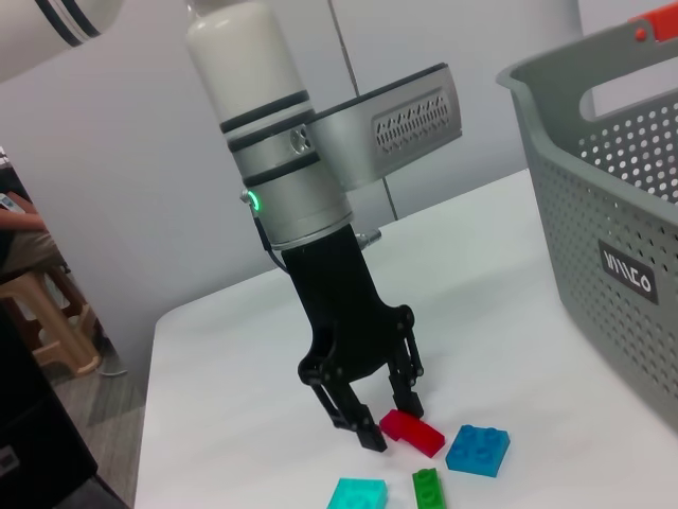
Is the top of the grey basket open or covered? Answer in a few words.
Open at the top

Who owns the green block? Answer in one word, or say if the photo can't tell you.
Unknown

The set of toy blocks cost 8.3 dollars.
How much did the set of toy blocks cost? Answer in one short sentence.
The set of toy blocks cost 8.3 dollars.

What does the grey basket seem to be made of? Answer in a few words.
Grey plastic

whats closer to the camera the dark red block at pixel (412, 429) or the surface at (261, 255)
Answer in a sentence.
Of the dark red block at pixel (412, 429) and the surface at (261, 255), nearest the camera position is the dark red block at pixel (412, 429).

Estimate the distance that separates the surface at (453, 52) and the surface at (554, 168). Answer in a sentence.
In the real scene, the surface at (453, 52) and the surface at (554, 168) are separated by 16.5 inches, point to point.

